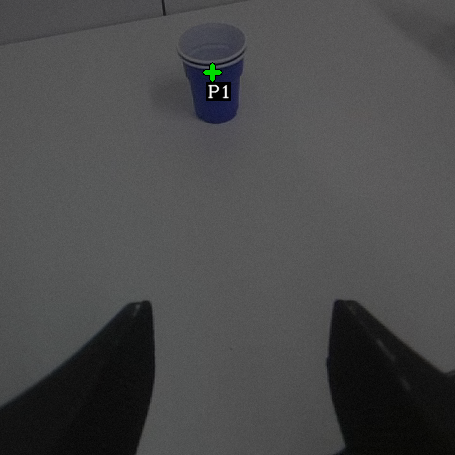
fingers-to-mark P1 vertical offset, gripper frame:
35 mm up
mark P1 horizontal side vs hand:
left
